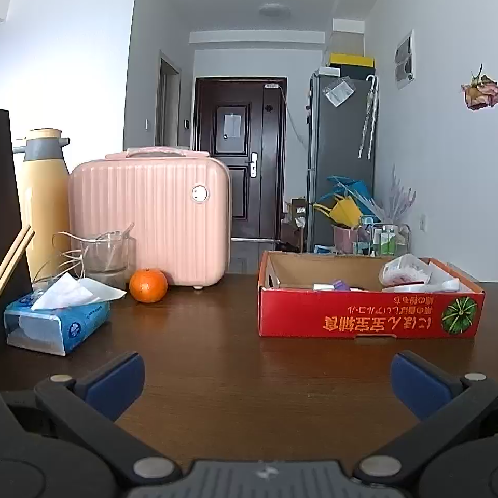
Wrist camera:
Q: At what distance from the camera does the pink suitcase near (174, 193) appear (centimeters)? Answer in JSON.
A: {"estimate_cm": 64.7}
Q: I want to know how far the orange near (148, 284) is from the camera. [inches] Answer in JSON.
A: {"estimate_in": 23.9}
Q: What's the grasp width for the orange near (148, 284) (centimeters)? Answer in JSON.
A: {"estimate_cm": 6.5}
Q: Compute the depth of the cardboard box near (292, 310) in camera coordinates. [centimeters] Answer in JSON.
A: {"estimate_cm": 50.6}
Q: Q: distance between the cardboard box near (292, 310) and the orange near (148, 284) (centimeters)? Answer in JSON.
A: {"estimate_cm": 24.8}
